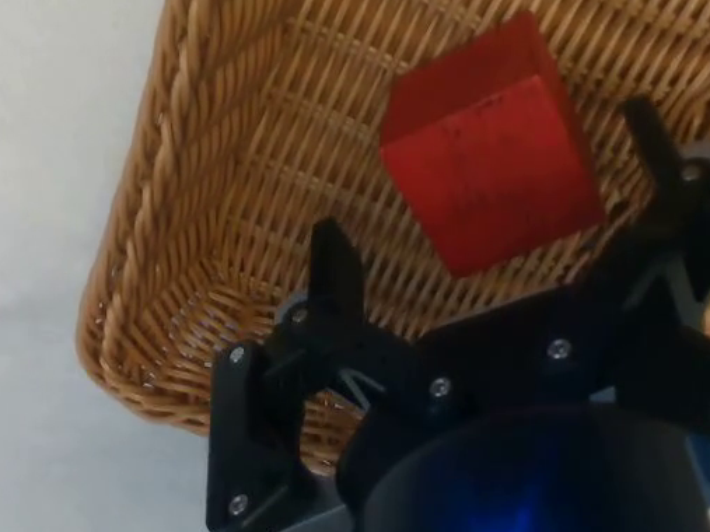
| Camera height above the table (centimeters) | 27.4 |
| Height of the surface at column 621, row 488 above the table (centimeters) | 19.9 |
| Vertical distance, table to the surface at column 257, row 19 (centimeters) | 3.4 |
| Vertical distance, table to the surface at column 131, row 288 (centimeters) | 6.2 |
